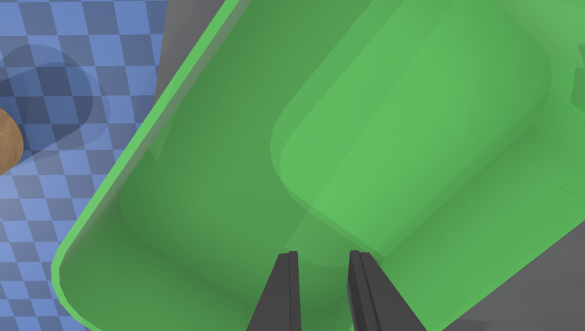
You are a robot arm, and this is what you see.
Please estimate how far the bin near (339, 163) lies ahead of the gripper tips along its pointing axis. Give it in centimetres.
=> About 8.7 centimetres along the axis.
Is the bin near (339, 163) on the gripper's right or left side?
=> Going by the photo, right.
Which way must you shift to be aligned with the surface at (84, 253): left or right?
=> Left, that's it.
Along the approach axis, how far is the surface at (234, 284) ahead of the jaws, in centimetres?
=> That'd be 8.3 centimetres.
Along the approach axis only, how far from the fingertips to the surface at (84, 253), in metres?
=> 0.050 metres from the fingertips.
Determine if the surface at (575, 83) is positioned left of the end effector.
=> No
